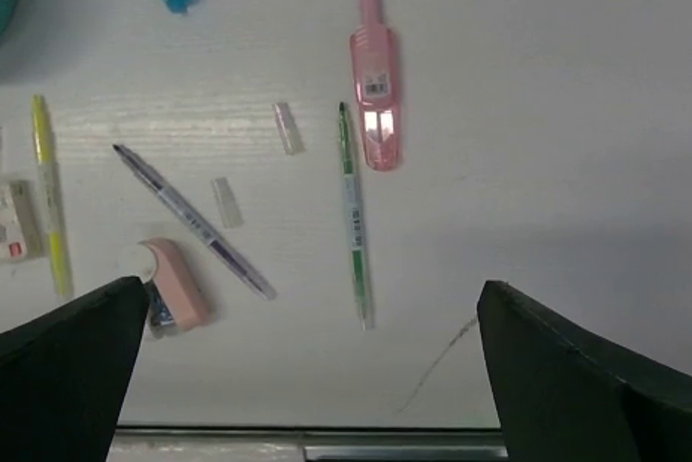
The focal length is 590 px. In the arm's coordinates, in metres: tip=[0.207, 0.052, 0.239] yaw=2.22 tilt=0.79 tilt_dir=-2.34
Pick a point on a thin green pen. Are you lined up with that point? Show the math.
Thin green pen: pixel (353, 199)
Spot straight below the gripper: (380, 215)
Offset right in the picture ≈ -0.017 m
Offset up in the picture ≈ 0.010 m
Picture right, in the arm's axes = (cos(yaw), sin(yaw)) = (cos(2.22), sin(2.22)) = (-0.605, 0.797)
Picture up, in the arm's axes = (-sin(yaw), cos(yaw)) = (-0.797, -0.605)
Move = offset right × picture right + offset up × picture up = -0.017 × (-0.605, 0.797) + 0.010 × (-0.797, -0.605) = (0.002, -0.020) m
New position = tip + move = (0.207, 0.052) + (0.002, -0.020) = (0.209, 0.032) m
Distance to move = √(0.002² + (-0.020)²) = 0.02010 m
Lined up (within 0.02 m)? 0.02010 ≥ 0.02, so no
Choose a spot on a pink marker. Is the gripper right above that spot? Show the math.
Pink marker: pixel (372, 42)
Spot straight below the gripper: (380, 215)
Offset right in the picture ≈ -0.004 m
Offset up in the picture ≈ 0.105 m
Picture right, in the arm's axes = (cos(yaw), sin(yaw)) = (cos(2.22), sin(2.22)) = (-0.605, 0.797)
Picture up, in the arm's axes = (-sin(yaw), cos(yaw)) = (-0.797, -0.605)
Move = offset right × picture right + offset up × picture up = -0.004 × (-0.605, 0.797) + 0.105 × (-0.797, -0.605) = (-0.081, -0.067) m
New position = tip + move = (0.207, 0.052) + (-0.081, -0.067) = (0.126, -0.015) m
Distance to move = √((-0.081)² + (-0.067)²) = 0.105 m
Lined up (within 0.02 m)? 0.105 ≥ 0.02, so no
